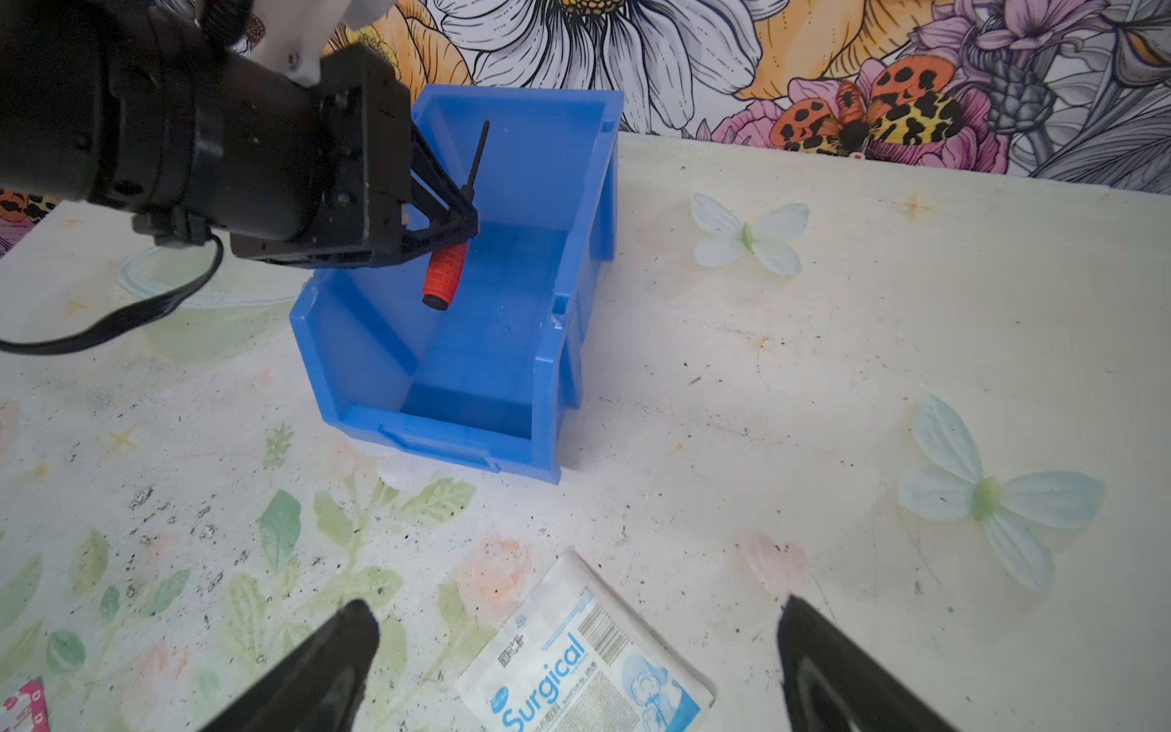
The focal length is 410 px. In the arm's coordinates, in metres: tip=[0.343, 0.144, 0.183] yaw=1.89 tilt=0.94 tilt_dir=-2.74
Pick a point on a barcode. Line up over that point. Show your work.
Barcode: pixel (599, 629)
Spot straight below the gripper: (602, 609)
Gap right in the image ≈ -0.002 m
Gap up in the image ≈ -0.010 m
Image right, in the arm's axes = (cos(yaw), sin(yaw)) = (cos(1.89), sin(1.89)) = (-0.314, 0.949)
Image up, in the arm's axes = (-sin(yaw), cos(yaw)) = (-0.949, -0.314)
Move = gap right × image right + gap up × image up = -0.002 × (-0.314, 0.949) + (-0.010) × (-0.949, -0.314) = (0.010, 0.001) m
Target = tip + move = (0.343, 0.144) + (0.010, 0.001) = (0.353, 0.145) m
Distance to move = √(0.010² + 0.001²) = 0.010 m
Lined up already (within 0.02 m)? 0.010 < 0.02, so yes
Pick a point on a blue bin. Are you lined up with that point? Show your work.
Blue bin: pixel (457, 385)
Spot straight below the gripper: (602, 609)
Gap right in the image ≈ -0.110 m
Gap up in the image ≈ 0.146 m
Image right, in the arm's axes = (cos(yaw), sin(yaw)) = (cos(1.89), sin(1.89)) = (-0.314, 0.949)
Image up, in the arm's axes = (-sin(yaw), cos(yaw)) = (-0.949, -0.314)
Move = gap right × image right + gap up × image up = -0.110 × (-0.314, 0.949) + 0.146 × (-0.949, -0.314) = (-0.104, -0.150) m
Target = tip + move = (0.343, 0.144) + (-0.104, -0.150) = (0.239, -0.006) m
Distance to move = √((-0.104)² + (-0.150)²) = 0.183 m
Lined up (within 0.02 m)? 0.183 ≥ 0.02, so no
